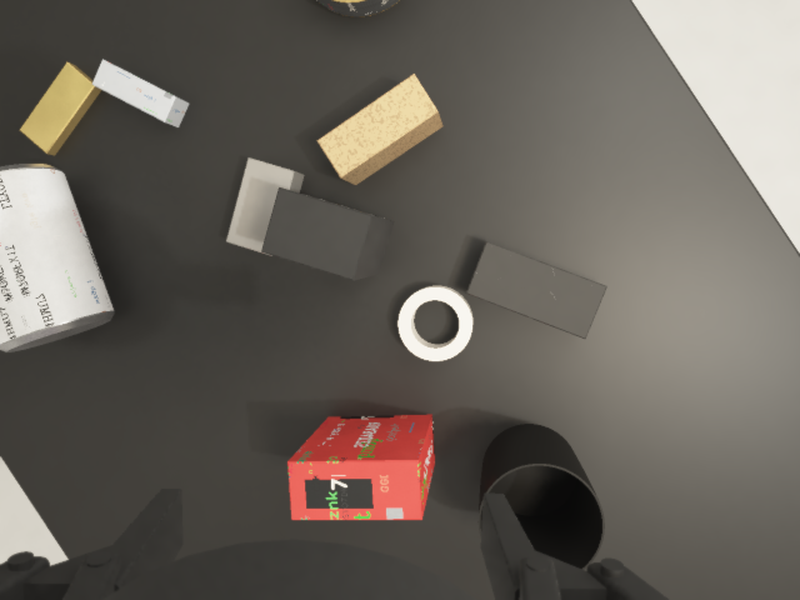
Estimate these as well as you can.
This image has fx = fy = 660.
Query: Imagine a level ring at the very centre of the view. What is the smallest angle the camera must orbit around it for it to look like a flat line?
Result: 81 deg
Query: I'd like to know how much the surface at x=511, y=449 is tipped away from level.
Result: 89 deg
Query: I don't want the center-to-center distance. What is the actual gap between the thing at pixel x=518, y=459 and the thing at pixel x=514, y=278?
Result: 6.6 cm
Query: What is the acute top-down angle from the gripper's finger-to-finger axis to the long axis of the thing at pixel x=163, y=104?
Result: 26 deg
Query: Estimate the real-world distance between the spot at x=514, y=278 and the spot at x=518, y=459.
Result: 11.2 cm
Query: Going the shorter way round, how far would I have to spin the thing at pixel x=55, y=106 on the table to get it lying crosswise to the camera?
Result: 50 deg
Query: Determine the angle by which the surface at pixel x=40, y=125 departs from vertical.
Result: 90 deg
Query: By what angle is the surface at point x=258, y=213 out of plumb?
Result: 90 deg
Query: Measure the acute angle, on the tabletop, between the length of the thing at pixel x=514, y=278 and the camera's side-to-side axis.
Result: 21 deg
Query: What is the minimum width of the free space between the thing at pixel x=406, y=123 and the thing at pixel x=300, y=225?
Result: 1.6 cm
